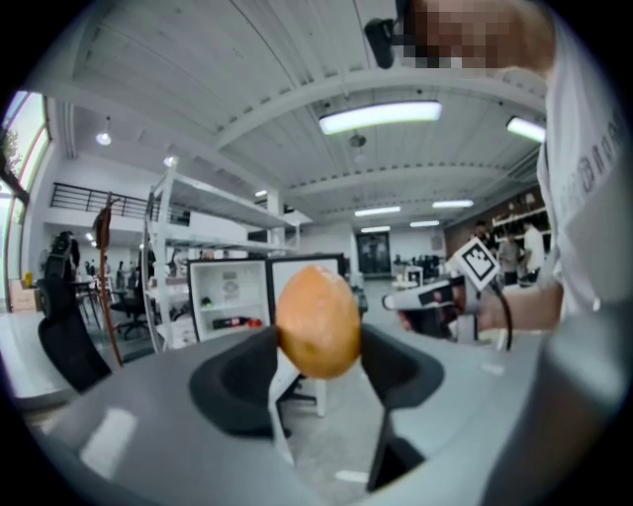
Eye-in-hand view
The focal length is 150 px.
Q: If you measured from the camera, would the orange at (317, 322) or the point at (343, 193) be closer?
a. the orange at (317, 322) b. the point at (343, 193)
A: a
Q: What's the range from the camera to the point at (387, 267)?
a. 5.2 metres b. 24.5 metres c. 8.7 metres d. 14.6 metres
A: a
Q: What's the range from the camera to the point at (230, 244)?
a. 5.4 metres b. 2.6 metres c. 1.3 metres
A: c
